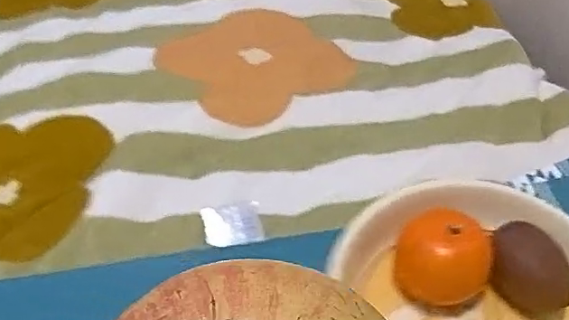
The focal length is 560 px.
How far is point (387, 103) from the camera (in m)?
0.75
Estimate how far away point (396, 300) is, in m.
0.32
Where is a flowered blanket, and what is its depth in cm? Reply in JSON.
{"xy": [59, 108], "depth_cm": 71.4}
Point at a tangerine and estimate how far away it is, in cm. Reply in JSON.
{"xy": [444, 251], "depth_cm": 28.8}
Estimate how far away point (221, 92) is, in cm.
75.3
